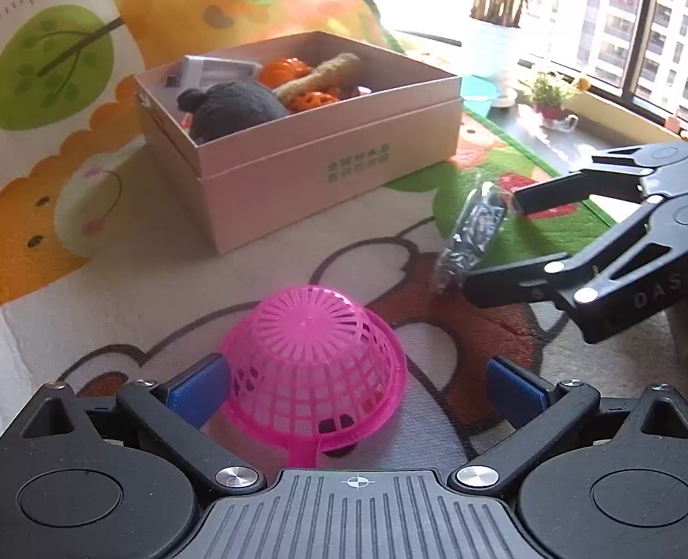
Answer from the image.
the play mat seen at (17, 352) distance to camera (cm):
17
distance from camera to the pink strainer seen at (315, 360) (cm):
13
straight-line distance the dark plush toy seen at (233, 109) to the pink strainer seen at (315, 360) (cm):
17
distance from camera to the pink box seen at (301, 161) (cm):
22
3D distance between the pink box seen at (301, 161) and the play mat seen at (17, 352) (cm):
20
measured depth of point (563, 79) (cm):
160
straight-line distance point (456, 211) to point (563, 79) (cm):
189
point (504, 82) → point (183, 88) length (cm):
171
